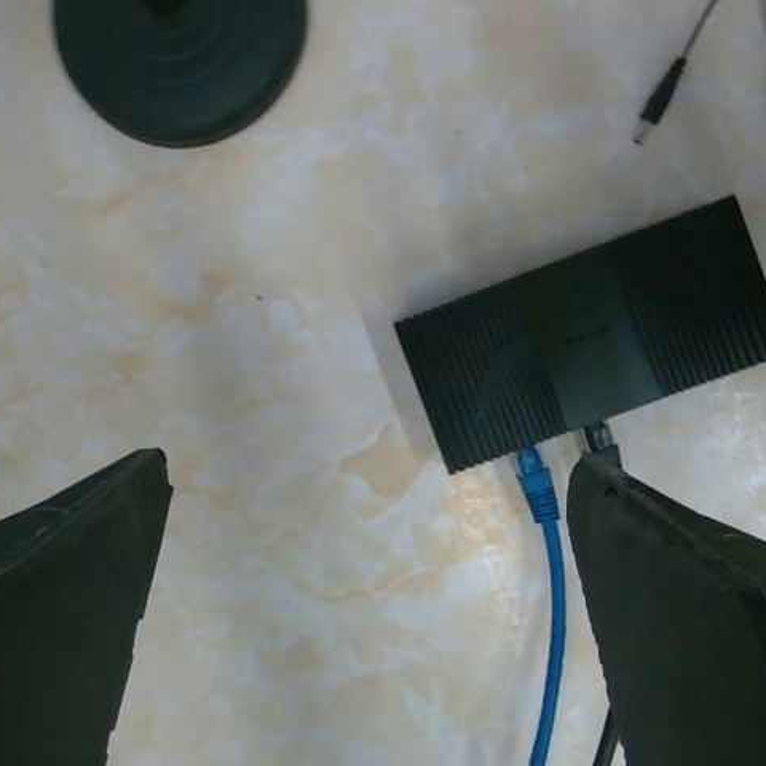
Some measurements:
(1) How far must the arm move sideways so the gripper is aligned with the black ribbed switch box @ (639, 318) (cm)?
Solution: Right: 10.7 cm
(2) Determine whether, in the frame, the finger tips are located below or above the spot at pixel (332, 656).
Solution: Above
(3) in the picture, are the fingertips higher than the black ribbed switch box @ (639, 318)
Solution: No
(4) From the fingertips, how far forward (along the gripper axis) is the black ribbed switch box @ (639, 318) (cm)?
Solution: 10.8 cm
